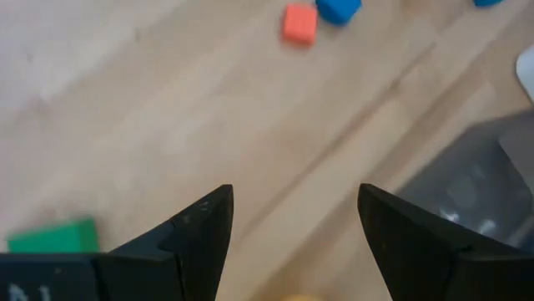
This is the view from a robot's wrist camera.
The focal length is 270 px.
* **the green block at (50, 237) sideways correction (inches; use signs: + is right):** -6.3
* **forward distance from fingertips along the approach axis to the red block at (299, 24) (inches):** 6.6
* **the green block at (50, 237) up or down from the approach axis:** down
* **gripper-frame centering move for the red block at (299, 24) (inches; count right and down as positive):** [+0.7, -3.2]
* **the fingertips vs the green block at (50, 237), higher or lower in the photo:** higher
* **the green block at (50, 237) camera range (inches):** 7.2
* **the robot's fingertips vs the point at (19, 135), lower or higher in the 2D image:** lower
